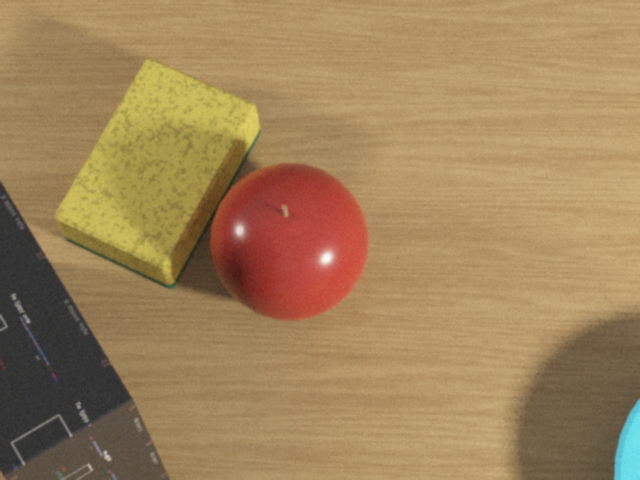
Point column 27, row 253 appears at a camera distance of 75.7 cm.
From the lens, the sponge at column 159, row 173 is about 104.9 cm away.
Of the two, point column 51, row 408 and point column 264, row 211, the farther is point column 264, row 211.
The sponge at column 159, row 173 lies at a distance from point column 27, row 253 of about 29.6 cm.
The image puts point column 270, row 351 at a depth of 104.7 cm.
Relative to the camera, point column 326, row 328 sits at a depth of 105.0 cm.
